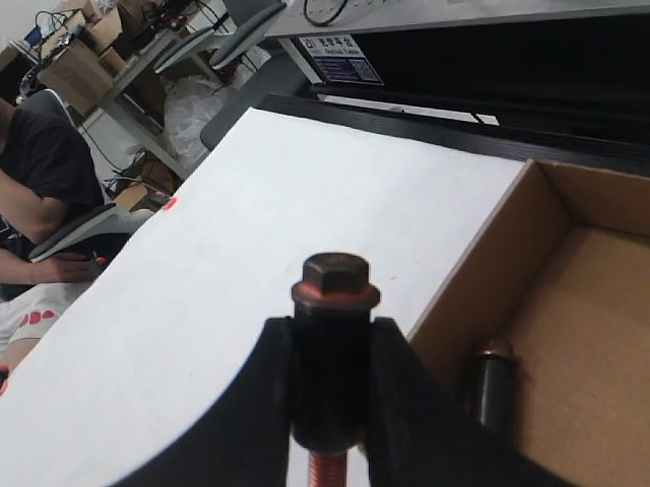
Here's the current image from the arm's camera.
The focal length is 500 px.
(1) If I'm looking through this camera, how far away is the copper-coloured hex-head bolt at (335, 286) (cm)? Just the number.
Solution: 10.1
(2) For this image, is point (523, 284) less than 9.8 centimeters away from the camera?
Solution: no
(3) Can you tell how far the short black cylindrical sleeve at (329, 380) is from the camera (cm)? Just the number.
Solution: 10.1
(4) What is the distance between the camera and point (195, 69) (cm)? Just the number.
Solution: 269.3
